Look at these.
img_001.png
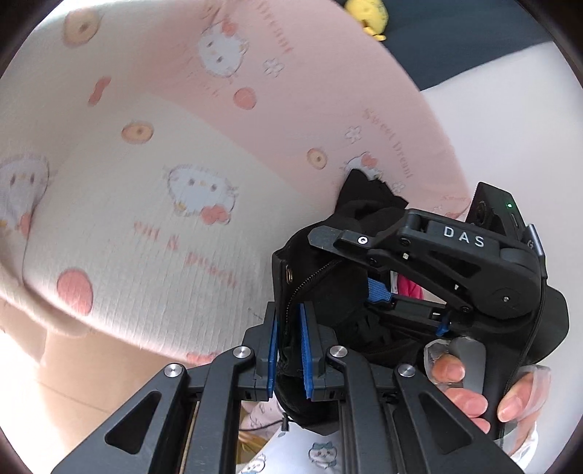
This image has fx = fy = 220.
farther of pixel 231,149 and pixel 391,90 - Pixel 391,90
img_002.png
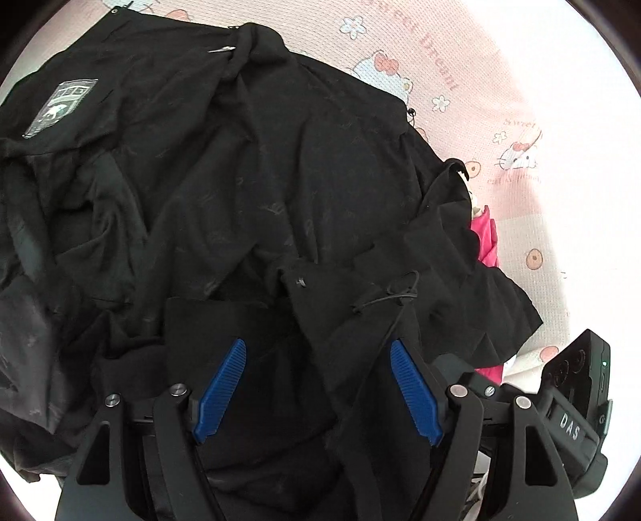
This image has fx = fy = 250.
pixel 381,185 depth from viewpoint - 34.3 centimeters
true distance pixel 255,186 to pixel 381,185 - 20.7 centimeters
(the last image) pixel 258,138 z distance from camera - 21.4 centimeters
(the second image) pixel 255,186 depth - 20.9 centimeters
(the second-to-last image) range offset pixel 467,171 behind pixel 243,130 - 22.6 centimeters
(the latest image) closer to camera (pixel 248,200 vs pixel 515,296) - Pixel 248,200
